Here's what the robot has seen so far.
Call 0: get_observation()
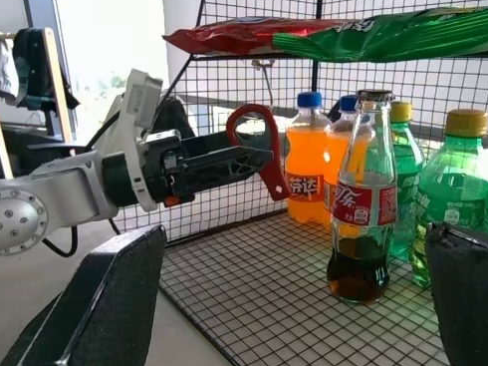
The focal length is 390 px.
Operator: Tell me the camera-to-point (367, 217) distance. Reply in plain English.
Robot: Close to 308 millimetres.
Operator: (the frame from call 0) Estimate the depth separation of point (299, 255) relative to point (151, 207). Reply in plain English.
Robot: 71 millimetres more distance.
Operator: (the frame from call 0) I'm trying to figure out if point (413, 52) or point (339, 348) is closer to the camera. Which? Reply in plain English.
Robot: Looks like point (413, 52).
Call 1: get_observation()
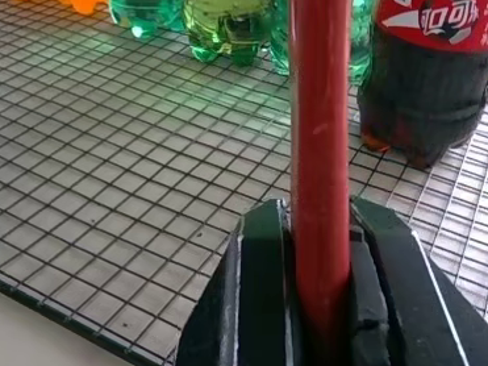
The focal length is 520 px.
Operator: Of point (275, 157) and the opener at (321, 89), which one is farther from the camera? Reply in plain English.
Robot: Looks like point (275, 157).
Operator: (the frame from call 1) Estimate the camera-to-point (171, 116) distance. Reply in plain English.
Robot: The camera is 277 millimetres from point (171, 116).
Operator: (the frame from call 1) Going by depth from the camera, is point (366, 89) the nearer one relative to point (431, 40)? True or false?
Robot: False.
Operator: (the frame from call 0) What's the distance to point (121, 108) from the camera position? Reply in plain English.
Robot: Close to 345 millimetres.
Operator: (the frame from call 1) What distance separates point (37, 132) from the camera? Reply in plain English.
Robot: About 259 millimetres from the camera.
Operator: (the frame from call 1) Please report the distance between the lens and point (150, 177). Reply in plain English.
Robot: Depth: 235 millimetres.
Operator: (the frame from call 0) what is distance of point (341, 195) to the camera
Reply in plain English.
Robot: It's 318 millimetres away.
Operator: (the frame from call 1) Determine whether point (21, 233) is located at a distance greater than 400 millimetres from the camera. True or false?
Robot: False.
